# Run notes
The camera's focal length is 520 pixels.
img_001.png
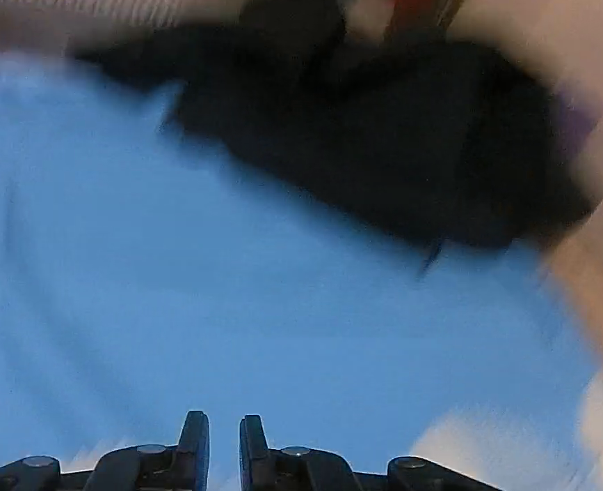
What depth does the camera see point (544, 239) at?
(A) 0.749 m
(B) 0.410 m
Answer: (A)
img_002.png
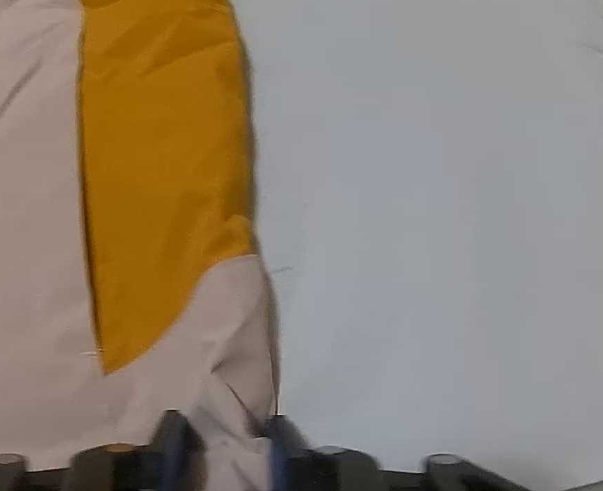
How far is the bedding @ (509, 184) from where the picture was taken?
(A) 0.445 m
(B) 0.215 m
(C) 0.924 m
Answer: (B)
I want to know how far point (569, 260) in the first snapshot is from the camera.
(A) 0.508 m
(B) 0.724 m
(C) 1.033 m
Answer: (B)
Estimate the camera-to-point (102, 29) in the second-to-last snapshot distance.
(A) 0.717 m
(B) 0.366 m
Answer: (A)
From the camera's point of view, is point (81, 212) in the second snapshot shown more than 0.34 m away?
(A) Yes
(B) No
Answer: (B)
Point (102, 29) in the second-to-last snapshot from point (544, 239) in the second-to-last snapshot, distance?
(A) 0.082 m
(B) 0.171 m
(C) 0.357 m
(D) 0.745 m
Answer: (D)
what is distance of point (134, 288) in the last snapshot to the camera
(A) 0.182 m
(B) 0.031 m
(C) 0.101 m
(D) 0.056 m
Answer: (A)
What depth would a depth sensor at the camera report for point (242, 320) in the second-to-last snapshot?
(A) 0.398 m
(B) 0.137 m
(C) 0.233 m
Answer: (A)
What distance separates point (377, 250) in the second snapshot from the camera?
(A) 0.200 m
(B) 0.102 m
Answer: (A)
